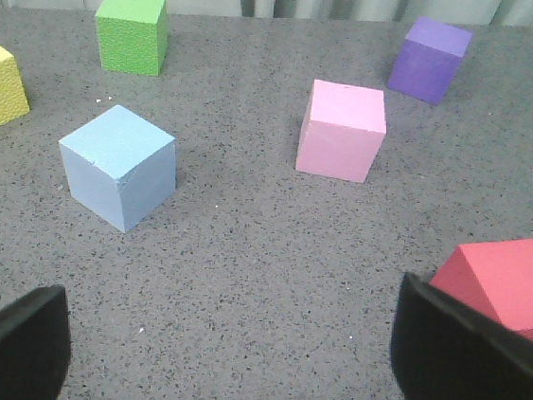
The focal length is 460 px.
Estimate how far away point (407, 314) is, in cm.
9.4
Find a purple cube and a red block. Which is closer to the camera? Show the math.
Purple cube: at (435, 46), depth ~ 47.1 cm
Red block: at (488, 277), depth ~ 28.9 cm
Compare the depths: 28.9 < 47.1
Closer: red block
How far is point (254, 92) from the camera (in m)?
0.49
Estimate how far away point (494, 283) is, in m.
0.29
